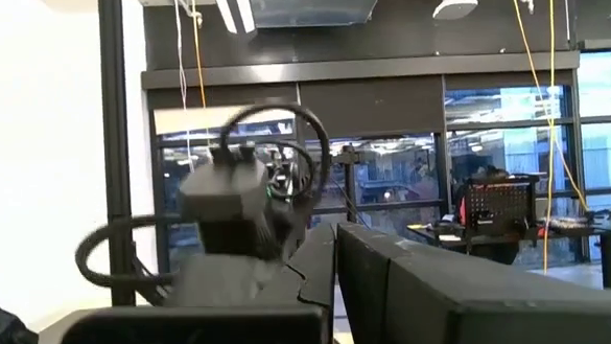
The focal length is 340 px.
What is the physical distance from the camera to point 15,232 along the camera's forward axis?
2.481m

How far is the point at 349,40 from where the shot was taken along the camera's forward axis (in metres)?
3.484

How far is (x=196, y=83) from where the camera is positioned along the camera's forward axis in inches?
135.87

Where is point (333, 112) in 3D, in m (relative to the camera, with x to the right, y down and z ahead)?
(0.291, -0.613, 3.495)

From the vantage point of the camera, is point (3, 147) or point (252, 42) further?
point (252, 42)

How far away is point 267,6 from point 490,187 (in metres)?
2.331

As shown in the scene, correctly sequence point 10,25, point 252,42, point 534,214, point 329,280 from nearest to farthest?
point 329,280 → point 534,214 → point 10,25 → point 252,42

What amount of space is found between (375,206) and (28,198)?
3087mm

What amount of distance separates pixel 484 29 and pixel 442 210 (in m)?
1.940

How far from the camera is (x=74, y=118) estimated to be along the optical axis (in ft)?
9.513

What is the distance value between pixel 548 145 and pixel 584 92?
0.699 meters

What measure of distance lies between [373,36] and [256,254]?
364.4 centimetres

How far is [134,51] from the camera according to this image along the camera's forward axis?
336.0 cm

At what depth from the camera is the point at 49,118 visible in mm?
2711

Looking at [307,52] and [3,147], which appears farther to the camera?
[307,52]

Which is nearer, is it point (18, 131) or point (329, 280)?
point (329, 280)

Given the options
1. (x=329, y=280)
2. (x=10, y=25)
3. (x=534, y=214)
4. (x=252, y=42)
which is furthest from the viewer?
(x=252, y=42)

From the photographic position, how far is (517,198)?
2168mm

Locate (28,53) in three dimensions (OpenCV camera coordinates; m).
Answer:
(-2.141, -0.913, 2.576)

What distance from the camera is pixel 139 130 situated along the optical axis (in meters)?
3.484

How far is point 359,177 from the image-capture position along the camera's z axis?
3.633m

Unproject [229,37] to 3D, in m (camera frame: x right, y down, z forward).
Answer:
(-0.779, -1.377, 3.449)

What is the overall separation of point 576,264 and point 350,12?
3.467 metres
